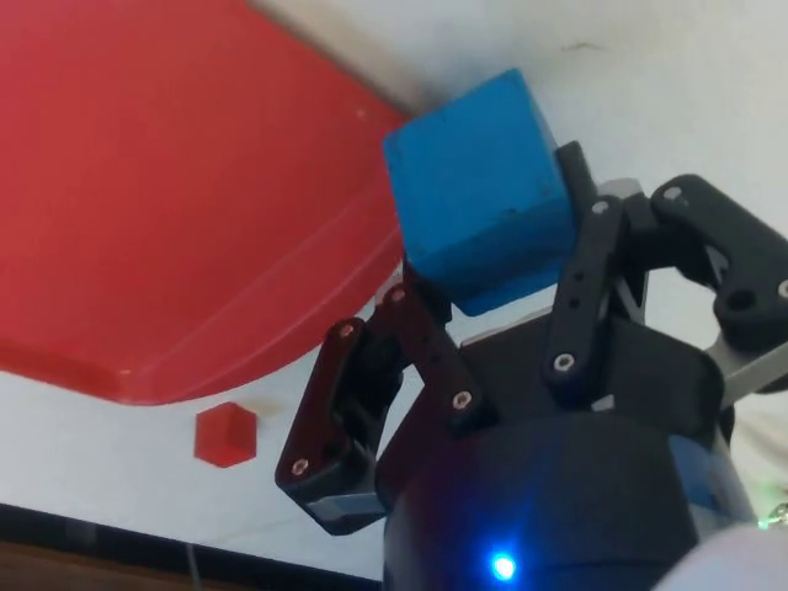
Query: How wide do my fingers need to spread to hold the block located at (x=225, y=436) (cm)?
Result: About 3.8 cm, judging by the image.
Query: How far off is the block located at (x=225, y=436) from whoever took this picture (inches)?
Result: Roughly 18.5 in.
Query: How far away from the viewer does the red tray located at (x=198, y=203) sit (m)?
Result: Around 0.330 m.
